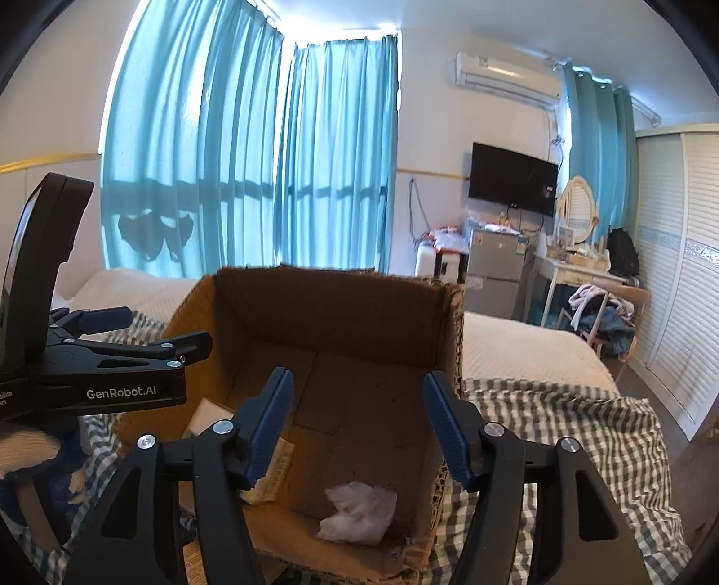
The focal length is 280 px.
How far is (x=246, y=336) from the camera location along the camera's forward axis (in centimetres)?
37.5

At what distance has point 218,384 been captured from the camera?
319 millimetres

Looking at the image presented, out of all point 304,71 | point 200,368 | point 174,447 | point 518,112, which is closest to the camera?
point 174,447

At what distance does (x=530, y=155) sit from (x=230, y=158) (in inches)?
82.39

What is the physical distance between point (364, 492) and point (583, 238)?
2350 millimetres

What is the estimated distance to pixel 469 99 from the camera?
155.9cm

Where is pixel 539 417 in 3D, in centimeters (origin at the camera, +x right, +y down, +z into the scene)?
(22.2, 14.2, 26.8)

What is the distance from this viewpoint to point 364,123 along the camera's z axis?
1857mm

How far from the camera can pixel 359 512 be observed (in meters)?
0.179

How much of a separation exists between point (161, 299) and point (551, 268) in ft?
6.627

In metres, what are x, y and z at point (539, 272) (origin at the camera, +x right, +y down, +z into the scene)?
(1.313, -0.213, 1.711)

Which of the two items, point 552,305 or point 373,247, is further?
point 373,247

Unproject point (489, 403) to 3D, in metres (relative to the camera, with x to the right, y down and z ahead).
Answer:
(0.154, 0.120, 0.287)

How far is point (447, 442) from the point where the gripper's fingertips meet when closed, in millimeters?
55

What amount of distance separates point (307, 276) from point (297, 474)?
0.211 metres

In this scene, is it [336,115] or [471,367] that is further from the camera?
[336,115]

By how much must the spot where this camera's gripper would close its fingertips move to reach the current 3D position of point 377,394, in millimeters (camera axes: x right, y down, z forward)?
(21, 72, 184)

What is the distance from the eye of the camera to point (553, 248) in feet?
5.286

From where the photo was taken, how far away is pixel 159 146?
2.740 feet

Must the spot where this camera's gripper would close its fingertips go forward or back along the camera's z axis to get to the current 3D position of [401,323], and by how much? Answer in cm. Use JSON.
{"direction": "forward", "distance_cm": 13.8}

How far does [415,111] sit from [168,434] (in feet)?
7.375

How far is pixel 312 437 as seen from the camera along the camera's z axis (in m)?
0.286

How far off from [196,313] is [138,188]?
1027mm

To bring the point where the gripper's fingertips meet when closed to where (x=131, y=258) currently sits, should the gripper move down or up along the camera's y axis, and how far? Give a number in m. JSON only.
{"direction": "up", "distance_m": 0.219}

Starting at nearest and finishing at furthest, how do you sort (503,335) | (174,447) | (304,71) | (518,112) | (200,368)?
(174,447) → (200,368) → (503,335) → (518,112) → (304,71)

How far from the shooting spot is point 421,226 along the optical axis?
78.56 inches

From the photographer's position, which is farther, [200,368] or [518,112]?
[518,112]
